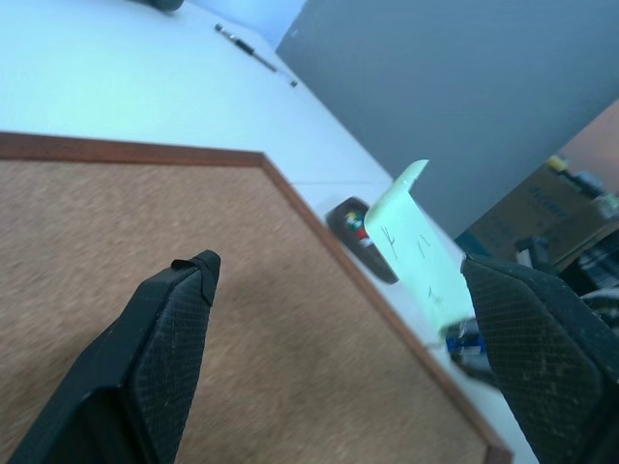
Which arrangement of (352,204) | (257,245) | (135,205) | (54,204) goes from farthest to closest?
(352,204) → (257,245) → (135,205) → (54,204)

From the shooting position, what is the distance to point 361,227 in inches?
13.50

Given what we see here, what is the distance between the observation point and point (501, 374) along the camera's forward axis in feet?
0.280

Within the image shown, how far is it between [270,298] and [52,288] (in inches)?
4.22

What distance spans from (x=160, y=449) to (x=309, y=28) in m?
0.809

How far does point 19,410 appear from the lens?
0.376 feet

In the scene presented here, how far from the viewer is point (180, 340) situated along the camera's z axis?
3.03 inches

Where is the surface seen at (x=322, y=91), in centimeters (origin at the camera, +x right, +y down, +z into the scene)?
(2.5, -28.9, 75.9)

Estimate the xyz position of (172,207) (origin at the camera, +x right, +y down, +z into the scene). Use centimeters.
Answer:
(-7.9, -1.7, 22.0)

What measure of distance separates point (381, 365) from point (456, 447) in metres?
0.066

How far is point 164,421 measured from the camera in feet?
0.224

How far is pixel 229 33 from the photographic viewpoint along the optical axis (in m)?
0.574

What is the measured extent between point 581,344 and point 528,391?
1.8cm

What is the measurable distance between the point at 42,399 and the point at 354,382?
148 millimetres

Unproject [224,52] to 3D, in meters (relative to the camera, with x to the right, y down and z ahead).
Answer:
(-0.115, -0.249, 0.513)

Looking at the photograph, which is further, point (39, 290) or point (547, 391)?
point (39, 290)

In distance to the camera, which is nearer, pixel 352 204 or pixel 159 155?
pixel 159 155

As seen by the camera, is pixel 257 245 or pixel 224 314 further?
pixel 257 245

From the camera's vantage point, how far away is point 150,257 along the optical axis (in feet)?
0.608

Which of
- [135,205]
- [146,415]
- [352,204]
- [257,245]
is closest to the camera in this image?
[146,415]

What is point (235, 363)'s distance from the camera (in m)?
0.174

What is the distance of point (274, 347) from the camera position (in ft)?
0.641
